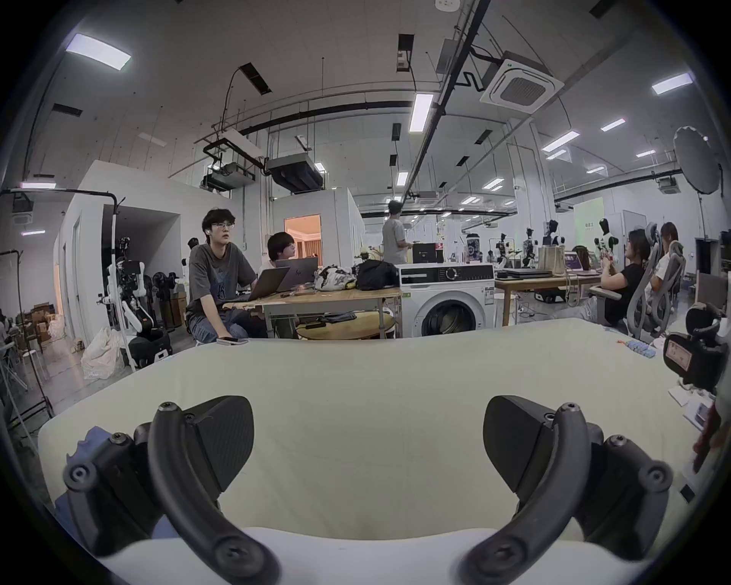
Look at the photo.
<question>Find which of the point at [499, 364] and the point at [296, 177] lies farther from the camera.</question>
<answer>the point at [296, 177]</answer>
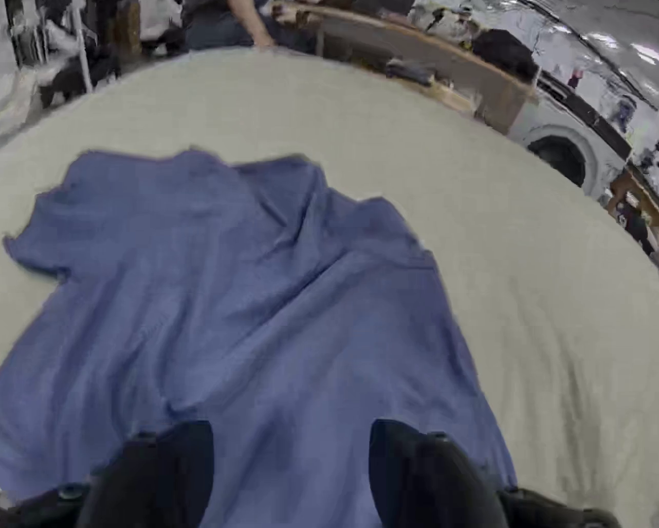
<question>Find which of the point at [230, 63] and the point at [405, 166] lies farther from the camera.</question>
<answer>the point at [230, 63]</answer>
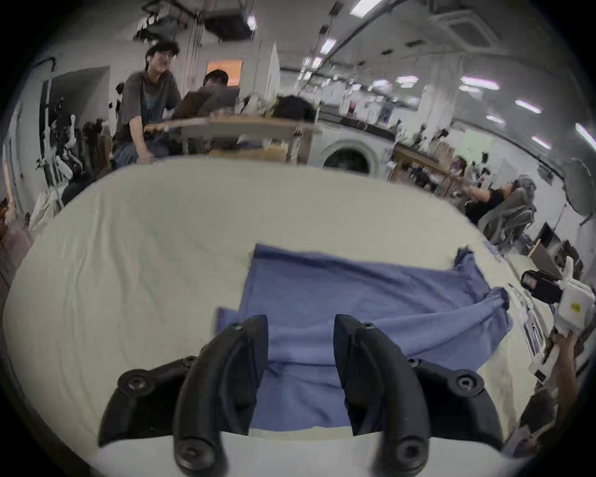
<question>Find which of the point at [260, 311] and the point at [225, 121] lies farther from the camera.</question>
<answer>the point at [225, 121]</answer>
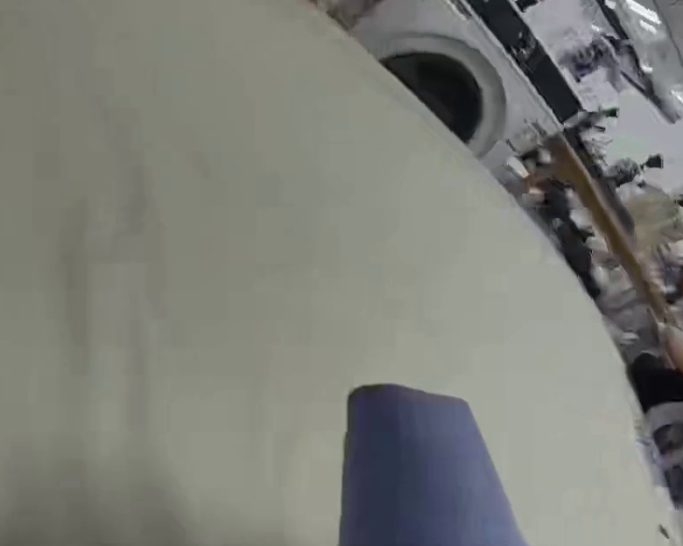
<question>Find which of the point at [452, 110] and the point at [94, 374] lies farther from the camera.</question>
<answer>the point at [452, 110]</answer>
